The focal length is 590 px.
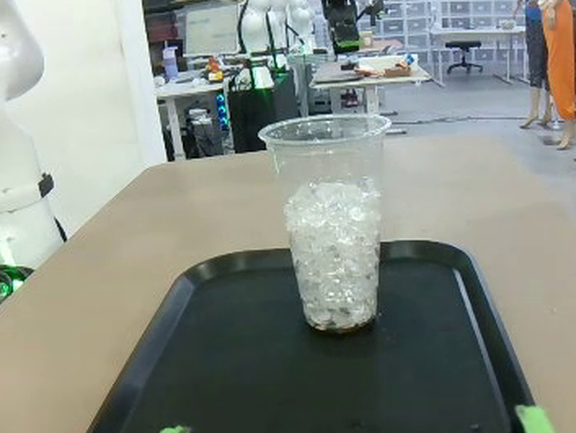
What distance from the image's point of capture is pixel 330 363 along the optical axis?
375mm

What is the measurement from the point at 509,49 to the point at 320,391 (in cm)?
558.4

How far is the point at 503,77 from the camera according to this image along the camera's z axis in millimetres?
5347

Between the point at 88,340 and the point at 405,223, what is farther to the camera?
the point at 405,223

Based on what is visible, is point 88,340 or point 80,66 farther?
point 80,66

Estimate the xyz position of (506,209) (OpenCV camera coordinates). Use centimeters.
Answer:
(22.0, -0.8, 57.2)

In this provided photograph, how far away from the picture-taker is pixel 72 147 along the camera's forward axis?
193.2cm

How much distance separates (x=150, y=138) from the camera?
79.45 inches

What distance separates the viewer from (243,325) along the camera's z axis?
43.6 centimetres

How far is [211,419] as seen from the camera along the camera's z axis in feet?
1.107

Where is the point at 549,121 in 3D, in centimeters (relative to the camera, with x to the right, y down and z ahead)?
(203.4, -75.7, 432.1)

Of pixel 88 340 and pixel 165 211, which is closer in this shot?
pixel 88 340

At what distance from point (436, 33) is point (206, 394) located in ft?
17.685

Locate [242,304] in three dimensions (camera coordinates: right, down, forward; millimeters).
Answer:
(-36, 69, 466)

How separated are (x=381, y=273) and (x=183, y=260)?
0.208m

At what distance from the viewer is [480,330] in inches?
14.98

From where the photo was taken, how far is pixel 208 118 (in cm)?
368.6

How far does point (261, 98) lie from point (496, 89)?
311.1 centimetres

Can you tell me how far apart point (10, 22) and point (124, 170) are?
1.174m

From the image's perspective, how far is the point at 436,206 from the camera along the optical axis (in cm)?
60.6

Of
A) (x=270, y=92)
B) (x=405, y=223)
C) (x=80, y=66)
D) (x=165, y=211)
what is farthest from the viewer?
(x=270, y=92)

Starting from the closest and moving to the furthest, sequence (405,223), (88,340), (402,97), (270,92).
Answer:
(88,340) < (405,223) < (270,92) < (402,97)

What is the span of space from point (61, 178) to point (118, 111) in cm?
32.2
